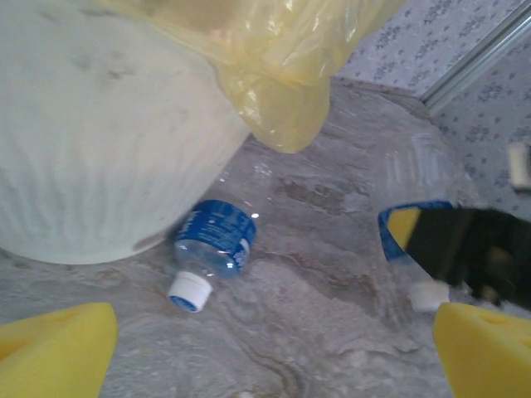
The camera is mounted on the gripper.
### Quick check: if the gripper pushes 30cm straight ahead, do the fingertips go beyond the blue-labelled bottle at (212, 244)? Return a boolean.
True

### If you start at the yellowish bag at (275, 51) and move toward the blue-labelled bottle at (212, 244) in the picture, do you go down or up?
Down

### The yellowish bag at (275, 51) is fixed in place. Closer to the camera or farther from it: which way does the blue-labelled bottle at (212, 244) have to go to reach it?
Closer

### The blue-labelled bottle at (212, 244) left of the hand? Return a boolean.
True

